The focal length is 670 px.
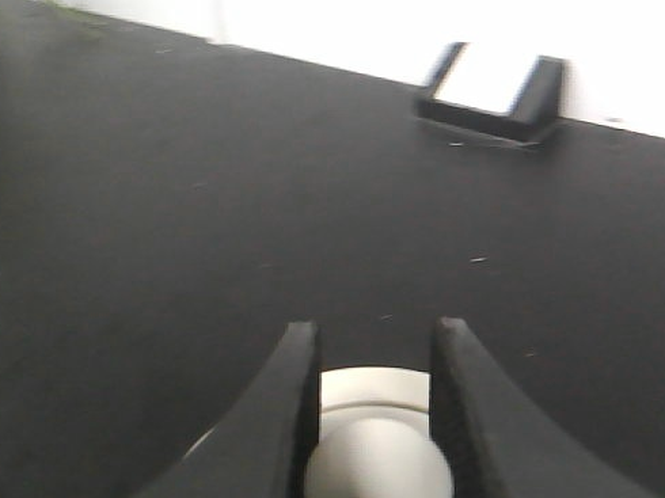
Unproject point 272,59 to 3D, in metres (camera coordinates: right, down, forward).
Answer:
(-0.091, -0.287, 1.003)

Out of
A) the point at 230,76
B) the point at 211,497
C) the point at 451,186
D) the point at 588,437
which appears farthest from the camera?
the point at 230,76

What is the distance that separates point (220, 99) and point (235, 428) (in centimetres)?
82.5

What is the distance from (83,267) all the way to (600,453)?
0.419 meters

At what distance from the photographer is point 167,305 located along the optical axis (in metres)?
0.525

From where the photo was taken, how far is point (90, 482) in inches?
15.68

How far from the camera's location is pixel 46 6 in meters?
1.350

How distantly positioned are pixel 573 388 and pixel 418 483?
0.363 meters

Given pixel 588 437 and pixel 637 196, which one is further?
pixel 637 196

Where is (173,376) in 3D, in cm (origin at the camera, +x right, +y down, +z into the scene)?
(-10.5, 8.4, 46.2)

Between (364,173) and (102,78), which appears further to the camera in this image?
(102,78)

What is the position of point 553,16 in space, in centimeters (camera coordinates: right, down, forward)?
(24.2, -25.6, 71.5)

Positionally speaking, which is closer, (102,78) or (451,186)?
(451,186)

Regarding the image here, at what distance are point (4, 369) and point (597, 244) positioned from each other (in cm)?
45.6

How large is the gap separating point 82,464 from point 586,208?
44.8cm

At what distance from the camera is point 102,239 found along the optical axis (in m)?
0.610

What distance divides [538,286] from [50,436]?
34.7 cm

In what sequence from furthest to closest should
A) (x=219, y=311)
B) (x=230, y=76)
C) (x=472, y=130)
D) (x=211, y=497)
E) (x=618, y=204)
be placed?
1. (x=230, y=76)
2. (x=472, y=130)
3. (x=618, y=204)
4. (x=219, y=311)
5. (x=211, y=497)

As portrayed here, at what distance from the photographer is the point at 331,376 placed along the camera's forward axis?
163 millimetres

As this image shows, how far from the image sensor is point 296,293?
525 mm

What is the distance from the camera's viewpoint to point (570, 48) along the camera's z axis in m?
0.719

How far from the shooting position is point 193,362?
0.471 metres

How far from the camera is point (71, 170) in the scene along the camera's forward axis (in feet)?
2.396
